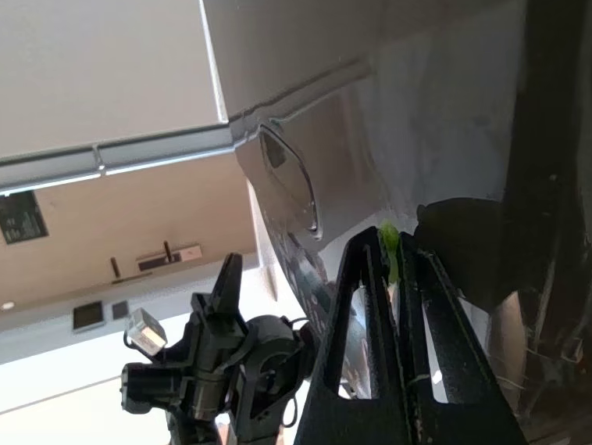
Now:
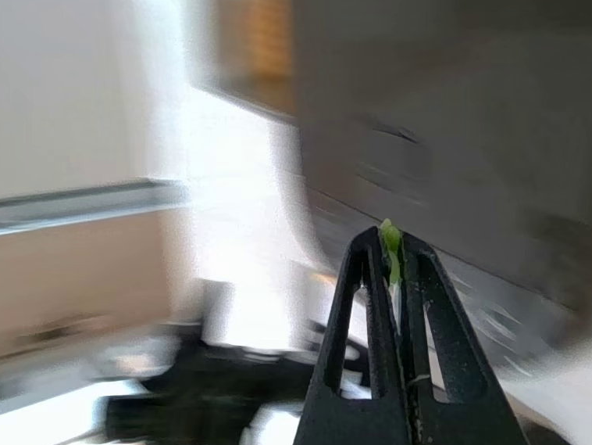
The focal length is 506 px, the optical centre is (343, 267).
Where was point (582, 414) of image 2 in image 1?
out of view
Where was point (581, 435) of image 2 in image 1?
out of view
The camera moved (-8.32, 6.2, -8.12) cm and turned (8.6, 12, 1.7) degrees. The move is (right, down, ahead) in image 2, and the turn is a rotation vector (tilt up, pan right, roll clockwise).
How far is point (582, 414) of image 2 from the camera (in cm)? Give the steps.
Same point in image 1: out of view, so can't triangulate
Depth ≈ 43.9 cm
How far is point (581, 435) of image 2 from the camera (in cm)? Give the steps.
Same point in image 1: out of view, so can't triangulate
Depth ≈ 44.4 cm
